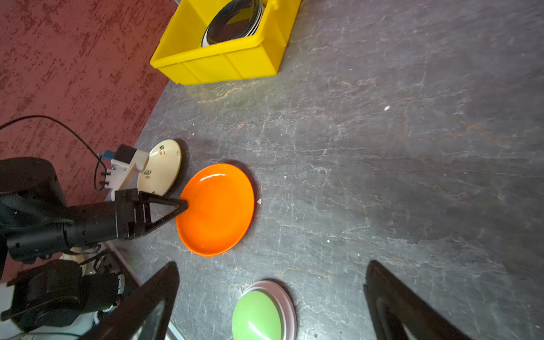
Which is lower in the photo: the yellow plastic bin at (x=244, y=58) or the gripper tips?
the gripper tips
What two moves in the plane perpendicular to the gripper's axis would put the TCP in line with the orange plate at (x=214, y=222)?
left: 9.6 cm / down: 15.6 cm
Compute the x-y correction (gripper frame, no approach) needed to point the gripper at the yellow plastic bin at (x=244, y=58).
left: 4.4 cm / up: 9.4 cm
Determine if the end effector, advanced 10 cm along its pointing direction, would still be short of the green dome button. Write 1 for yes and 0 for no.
0
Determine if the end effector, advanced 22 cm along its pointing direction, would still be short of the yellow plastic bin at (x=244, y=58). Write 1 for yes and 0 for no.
1
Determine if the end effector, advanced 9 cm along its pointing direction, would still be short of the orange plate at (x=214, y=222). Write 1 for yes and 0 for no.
1
